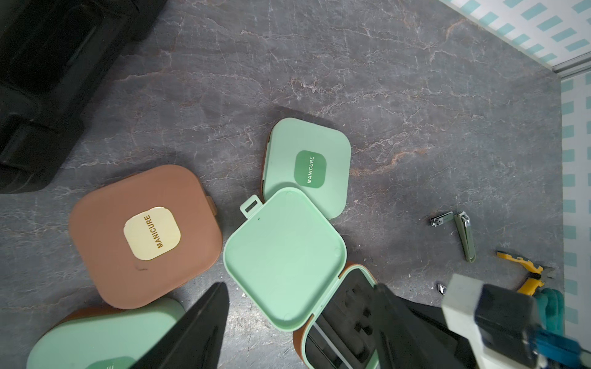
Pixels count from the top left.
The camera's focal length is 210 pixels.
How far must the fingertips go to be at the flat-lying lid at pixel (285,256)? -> approx 4.9 in
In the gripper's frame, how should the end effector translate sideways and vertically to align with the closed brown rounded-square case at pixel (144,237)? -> It's 5.5 in to the left and 1.6 in down.
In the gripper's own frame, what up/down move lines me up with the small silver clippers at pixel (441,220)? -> In the gripper's own frame, the vertical correction needed to align with the small silver clippers at pixel (441,220) is 4.7 in down.
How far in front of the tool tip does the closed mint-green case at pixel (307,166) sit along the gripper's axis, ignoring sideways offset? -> 6.4 in in the pointing direction.
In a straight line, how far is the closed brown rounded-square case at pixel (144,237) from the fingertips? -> About 6.6 in.
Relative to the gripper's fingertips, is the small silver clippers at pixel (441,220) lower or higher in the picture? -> In the picture, the small silver clippers at pixel (441,220) appears higher than the gripper's fingertips.
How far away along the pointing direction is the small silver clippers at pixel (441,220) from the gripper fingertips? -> Estimated 8.3 in.
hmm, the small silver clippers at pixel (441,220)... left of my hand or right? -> Right, that's it.
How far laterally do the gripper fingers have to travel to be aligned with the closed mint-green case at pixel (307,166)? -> Looks like 0.5 in to the right.
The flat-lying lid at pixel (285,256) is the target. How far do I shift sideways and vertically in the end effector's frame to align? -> To line the gripper up with the flat-lying lid at pixel (285,256) in its own frame, it should move 0.5 in to the left and 3.0 in down.
